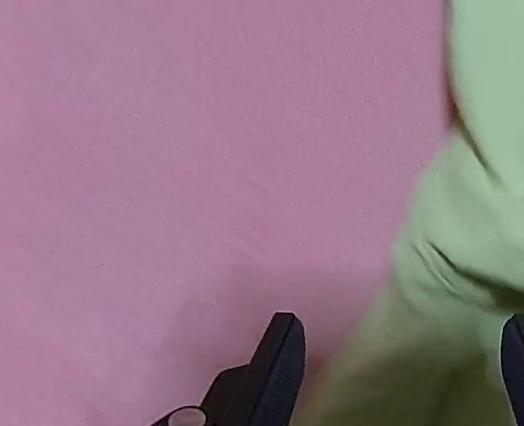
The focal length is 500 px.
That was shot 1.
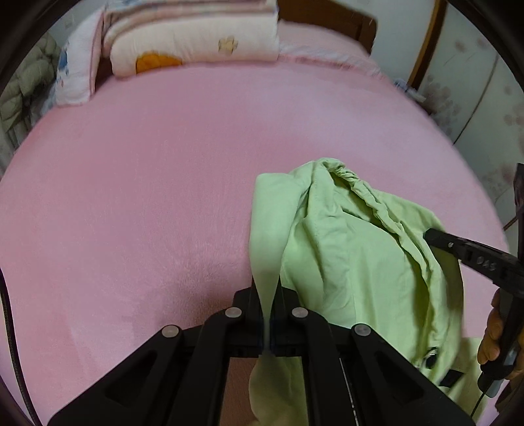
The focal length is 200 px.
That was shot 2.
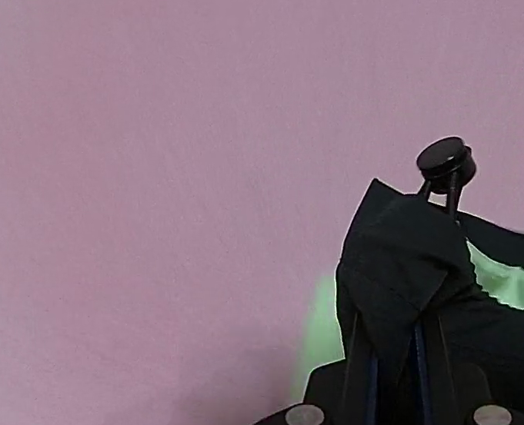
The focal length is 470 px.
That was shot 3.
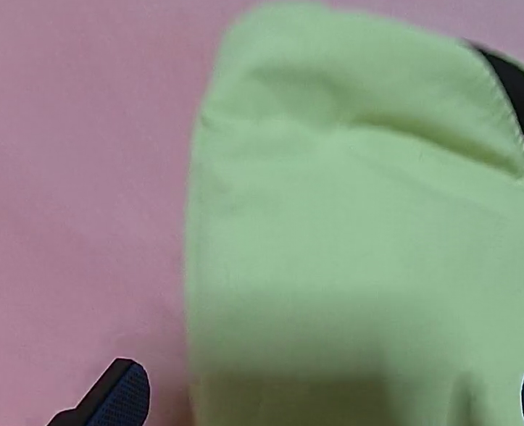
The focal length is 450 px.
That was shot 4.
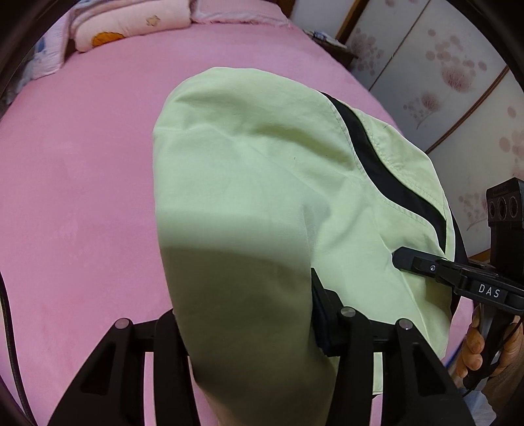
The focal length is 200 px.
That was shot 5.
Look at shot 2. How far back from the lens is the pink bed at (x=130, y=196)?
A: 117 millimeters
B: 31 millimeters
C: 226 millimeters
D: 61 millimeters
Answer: C
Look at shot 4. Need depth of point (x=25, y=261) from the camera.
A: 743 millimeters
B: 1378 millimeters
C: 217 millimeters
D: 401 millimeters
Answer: C
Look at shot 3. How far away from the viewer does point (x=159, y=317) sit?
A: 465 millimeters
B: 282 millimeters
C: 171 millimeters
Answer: B
